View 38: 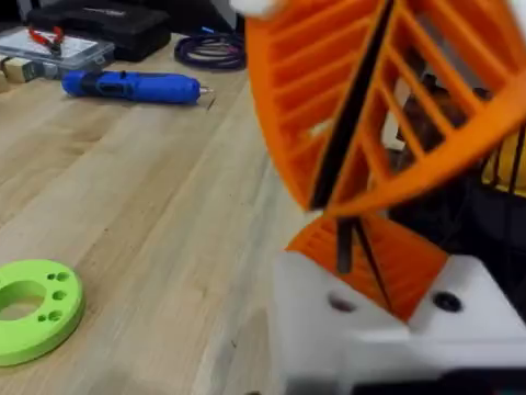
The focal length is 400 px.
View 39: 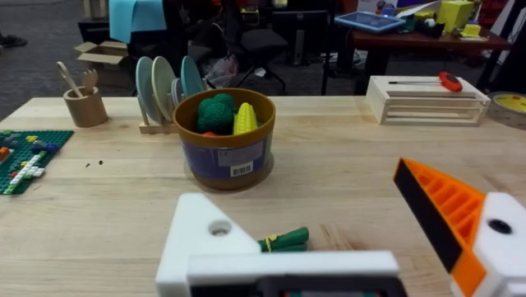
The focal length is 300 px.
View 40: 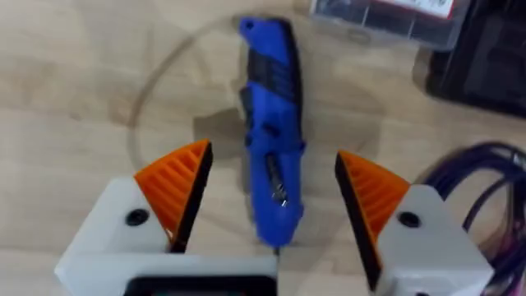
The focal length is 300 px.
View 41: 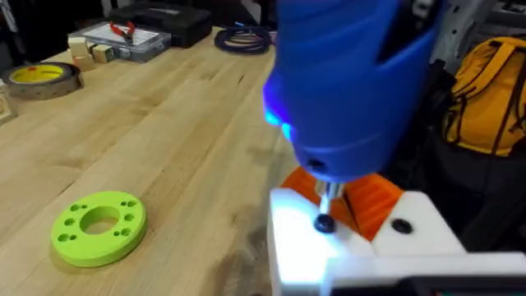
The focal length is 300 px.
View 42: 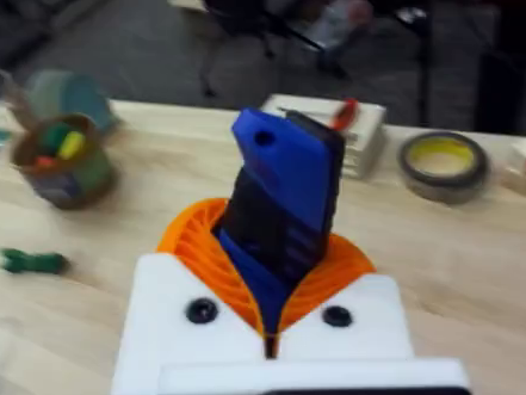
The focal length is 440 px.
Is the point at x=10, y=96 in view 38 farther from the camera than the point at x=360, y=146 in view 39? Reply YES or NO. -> YES
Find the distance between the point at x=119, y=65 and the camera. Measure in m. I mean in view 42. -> Around 3.263 m
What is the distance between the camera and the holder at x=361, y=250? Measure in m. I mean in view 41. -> Around 0.122 m
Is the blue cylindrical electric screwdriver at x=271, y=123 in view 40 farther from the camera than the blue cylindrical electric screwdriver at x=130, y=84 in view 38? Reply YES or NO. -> NO
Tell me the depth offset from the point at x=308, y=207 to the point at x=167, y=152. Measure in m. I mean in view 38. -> Around 0.394 m
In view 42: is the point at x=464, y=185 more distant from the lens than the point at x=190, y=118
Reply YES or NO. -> NO
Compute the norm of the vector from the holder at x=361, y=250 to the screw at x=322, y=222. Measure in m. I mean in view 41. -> Around 0.020 m
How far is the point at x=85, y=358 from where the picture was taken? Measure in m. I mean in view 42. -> Around 0.501 m
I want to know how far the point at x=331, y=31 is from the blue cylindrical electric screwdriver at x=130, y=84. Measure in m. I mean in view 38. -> Around 0.534 m
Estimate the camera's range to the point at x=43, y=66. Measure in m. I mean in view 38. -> Around 0.650 m
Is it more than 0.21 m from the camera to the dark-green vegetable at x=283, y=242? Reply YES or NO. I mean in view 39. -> YES
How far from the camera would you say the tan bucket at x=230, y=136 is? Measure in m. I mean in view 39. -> Around 0.356 m
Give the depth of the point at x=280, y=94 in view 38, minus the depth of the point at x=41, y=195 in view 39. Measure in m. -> -0.284 m
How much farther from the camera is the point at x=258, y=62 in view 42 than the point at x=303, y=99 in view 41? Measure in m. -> 2.733 m
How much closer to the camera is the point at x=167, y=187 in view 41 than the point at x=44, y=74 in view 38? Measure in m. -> 0.275 m
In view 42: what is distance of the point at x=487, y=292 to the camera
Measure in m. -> Around 0.460 m
